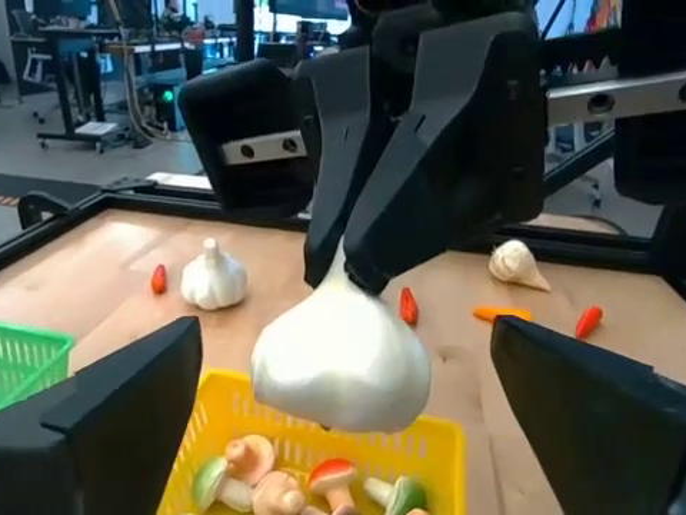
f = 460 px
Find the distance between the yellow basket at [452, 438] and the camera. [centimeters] It's about 24.7 cm away.
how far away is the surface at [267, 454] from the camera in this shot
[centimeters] It's about 26.5 cm away.
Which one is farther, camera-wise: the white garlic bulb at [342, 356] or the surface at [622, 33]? The surface at [622, 33] is the farther one.
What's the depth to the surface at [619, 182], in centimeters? 14.6 cm or so.
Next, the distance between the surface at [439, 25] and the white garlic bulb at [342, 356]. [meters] Somewhere around 0.115 m.
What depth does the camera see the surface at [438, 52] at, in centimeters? It's about 12.6 cm away.
